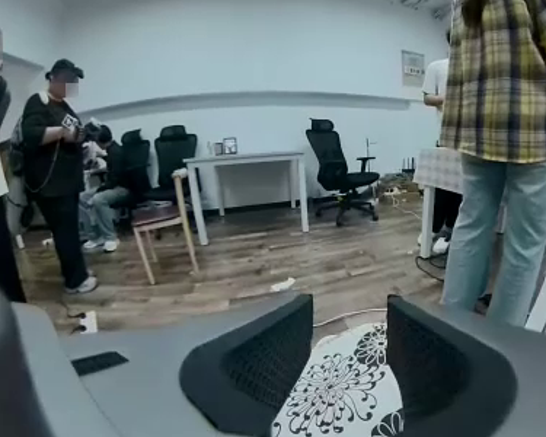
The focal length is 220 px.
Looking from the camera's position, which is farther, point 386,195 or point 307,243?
point 386,195

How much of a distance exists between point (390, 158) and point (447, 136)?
2467 mm

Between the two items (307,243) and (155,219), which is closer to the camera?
(155,219)

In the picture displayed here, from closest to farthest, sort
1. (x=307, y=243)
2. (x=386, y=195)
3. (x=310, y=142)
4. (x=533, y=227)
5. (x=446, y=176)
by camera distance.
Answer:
(x=533, y=227) < (x=446, y=176) < (x=307, y=243) < (x=310, y=142) < (x=386, y=195)

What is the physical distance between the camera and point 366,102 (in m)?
2.427

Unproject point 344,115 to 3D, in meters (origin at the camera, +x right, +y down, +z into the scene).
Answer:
(0.858, -1.315, 2.490)

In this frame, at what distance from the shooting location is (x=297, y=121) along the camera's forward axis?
2.515 m

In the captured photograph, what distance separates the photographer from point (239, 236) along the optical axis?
2079 mm

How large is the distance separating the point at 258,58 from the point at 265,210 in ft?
5.979

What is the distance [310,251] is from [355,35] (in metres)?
2.688

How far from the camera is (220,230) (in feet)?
7.473

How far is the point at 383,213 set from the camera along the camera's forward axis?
217.9cm

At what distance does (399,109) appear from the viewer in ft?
8.009

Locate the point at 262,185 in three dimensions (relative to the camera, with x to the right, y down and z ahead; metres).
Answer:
(-0.134, -0.403, 2.781)

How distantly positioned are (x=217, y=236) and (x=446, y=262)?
1901 mm

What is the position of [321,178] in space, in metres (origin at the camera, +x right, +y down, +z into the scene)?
(0.470, -0.398, 2.138)

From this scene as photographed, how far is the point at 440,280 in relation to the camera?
3.239 feet

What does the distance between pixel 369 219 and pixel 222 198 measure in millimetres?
1742

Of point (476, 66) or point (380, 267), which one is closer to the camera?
point (476, 66)

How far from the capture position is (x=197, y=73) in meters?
2.257

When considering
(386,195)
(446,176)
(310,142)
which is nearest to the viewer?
(446,176)

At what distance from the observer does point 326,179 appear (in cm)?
207.6

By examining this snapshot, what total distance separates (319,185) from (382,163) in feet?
3.172
